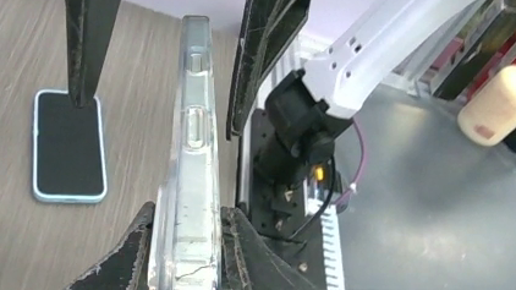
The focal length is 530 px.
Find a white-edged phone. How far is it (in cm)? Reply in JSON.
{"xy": [67, 170], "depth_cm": 57.2}
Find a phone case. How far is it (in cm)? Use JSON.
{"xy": [78, 200], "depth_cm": 55.7}
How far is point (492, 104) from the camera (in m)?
0.809
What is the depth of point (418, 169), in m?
0.768
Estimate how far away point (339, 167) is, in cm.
72.0
